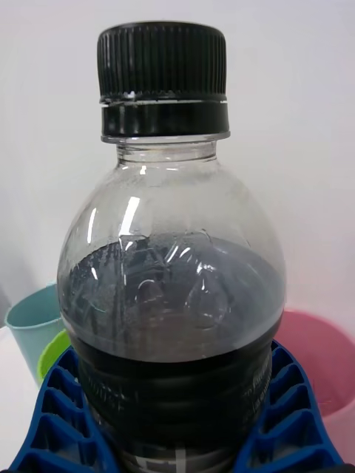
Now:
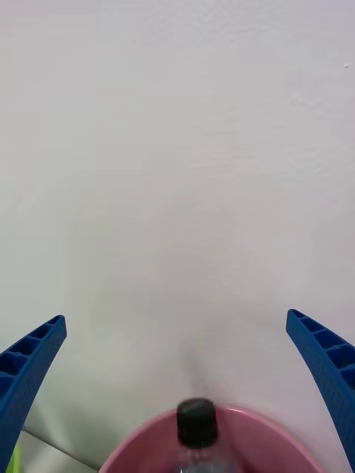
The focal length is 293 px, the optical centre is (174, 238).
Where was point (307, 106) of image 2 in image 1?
[333, 114]
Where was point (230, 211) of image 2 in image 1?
[291, 177]
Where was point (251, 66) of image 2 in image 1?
[301, 95]
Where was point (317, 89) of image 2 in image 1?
[338, 105]
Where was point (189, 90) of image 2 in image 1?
[267, 110]
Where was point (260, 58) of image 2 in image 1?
[306, 91]
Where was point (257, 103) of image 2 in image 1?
[305, 115]
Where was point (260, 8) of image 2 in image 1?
[306, 66]
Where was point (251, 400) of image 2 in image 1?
[307, 307]
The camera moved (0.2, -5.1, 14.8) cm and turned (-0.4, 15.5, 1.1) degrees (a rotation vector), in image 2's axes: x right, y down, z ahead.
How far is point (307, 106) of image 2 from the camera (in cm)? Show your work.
Match in image 1: (333, 114)
Lens distortion: small
Without the rotation = (333, 114) rotated by (0.4, -15.5, -1.1) degrees = (240, 122)
Parallax in x = 240 - 307 = -67 px
Pixels from centre = 240 - 174 = 66 px
Depth = (focal length * move right - pixels from centre * move ahead) / parallax = (293 * 0.2 - 66 * 14.8) / (-67) = (58.6 - 976.8) / (-67) = -918.2 / (-67) = 13.7 cm
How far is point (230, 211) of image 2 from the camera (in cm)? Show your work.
Match in image 1: (291, 177)
Lens distortion: small
Without the rotation = (291, 177) rotated by (0.4, -15.5, -1.1) degrees = (205, 178)
Parallax in y = 178 - 211 = -33 px
Pixels from centre = 178 - 238 = -60 px
Depth = (focal length * move down - pixels from centre * move ahead) / parallax = (293 * (-5.1) - (-60) * 14.8) / (-33) = (-1494.3 - (-888)) / (-33) = -606.3 / (-33) = 18.4 cm
